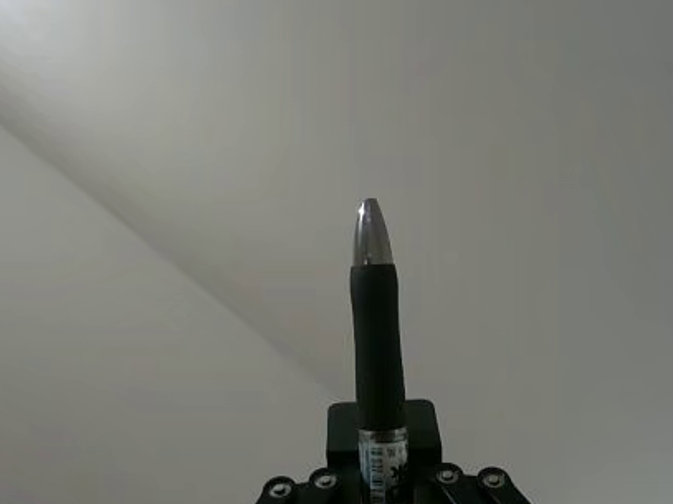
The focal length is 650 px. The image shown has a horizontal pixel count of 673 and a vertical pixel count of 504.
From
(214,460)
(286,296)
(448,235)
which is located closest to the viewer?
(448,235)

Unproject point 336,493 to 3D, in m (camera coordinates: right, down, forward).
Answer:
(0.000, 0.054, 0.149)

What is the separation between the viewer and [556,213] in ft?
1.183

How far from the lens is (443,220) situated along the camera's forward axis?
1.414ft

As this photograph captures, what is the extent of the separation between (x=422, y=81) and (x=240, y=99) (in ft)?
0.584

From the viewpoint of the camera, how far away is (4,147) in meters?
1.065

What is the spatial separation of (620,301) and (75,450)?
30.94 inches

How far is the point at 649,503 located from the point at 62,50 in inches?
26.75

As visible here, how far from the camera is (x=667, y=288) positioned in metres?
0.351

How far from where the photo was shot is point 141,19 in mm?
486

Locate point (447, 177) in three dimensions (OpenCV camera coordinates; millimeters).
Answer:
(68, -46, 396)

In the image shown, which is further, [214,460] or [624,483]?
[214,460]

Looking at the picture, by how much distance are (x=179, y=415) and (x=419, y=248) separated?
604 millimetres

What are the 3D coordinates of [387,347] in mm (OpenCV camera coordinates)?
(12, 22, 152)

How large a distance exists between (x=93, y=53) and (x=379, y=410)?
53.8 centimetres

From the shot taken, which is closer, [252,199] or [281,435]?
[252,199]

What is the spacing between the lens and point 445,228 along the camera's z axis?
0.436m

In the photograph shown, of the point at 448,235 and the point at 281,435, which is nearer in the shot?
the point at 448,235

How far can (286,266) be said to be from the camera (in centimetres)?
68.6

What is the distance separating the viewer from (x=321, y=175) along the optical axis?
1.603ft

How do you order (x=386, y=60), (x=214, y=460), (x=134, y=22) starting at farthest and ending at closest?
(x=214, y=460), (x=134, y=22), (x=386, y=60)

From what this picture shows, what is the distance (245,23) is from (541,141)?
200 millimetres

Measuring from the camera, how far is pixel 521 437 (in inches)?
24.09
